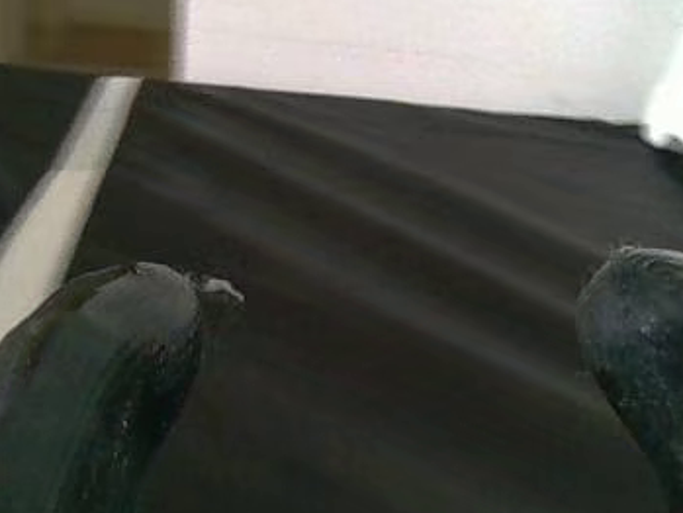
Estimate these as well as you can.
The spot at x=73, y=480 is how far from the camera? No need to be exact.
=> About 62 millimeters
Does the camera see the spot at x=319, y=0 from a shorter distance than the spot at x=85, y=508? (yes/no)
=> No
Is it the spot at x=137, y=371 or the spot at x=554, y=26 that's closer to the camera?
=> The spot at x=137, y=371
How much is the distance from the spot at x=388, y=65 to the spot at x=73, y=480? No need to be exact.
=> About 622 millimeters
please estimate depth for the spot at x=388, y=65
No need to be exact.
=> About 655 millimeters
